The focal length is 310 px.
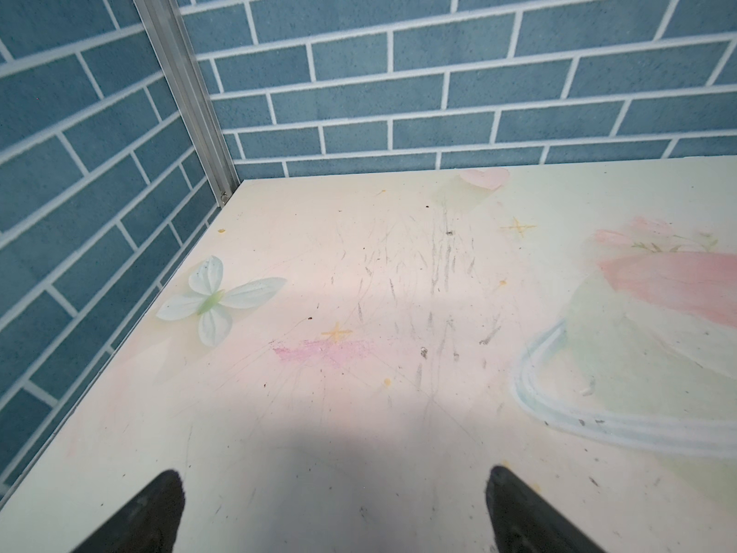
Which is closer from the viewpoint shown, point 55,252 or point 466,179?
point 55,252

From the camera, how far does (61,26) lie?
25.4 cm

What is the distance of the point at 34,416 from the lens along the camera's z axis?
0.22 metres

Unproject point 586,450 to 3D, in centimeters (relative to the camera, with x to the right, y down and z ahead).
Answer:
(11.5, 8.8, 17.5)

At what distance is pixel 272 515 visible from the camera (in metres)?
0.15

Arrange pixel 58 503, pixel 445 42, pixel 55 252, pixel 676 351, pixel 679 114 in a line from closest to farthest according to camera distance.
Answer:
1. pixel 58 503
2. pixel 676 351
3. pixel 55 252
4. pixel 445 42
5. pixel 679 114

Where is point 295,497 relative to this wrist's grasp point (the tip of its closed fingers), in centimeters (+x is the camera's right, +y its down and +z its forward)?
(-2.8, 5.5, 6.9)

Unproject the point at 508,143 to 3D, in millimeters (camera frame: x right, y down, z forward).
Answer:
(169, -151, 424)

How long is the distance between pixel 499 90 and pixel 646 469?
1.181ft

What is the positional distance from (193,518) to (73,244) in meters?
0.26

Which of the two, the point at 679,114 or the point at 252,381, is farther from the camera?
the point at 679,114

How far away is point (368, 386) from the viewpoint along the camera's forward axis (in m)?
0.20

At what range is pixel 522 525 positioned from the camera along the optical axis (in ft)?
0.24

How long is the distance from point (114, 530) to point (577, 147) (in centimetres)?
51.0

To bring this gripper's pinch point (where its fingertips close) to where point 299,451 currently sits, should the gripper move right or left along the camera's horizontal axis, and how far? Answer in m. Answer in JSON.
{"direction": "left", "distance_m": 0.030}

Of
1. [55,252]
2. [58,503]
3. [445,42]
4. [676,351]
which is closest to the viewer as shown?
[58,503]

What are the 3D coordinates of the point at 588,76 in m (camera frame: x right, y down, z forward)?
(0.226, -0.193, 0.375)

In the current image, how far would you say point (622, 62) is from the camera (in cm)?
36.6

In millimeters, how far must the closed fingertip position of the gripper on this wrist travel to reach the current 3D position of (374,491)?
88

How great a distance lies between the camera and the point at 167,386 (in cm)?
21.0

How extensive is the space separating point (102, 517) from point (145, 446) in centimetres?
3.9

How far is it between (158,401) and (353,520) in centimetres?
15.7

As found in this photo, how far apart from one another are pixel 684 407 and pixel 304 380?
0.22m

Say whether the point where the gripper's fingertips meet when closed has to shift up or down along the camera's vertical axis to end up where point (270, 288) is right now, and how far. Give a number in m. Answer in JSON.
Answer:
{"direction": "up", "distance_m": 0.047}

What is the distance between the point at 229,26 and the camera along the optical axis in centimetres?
36.6

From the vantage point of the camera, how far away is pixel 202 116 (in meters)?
0.40

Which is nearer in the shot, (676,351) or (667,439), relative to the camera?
(667,439)
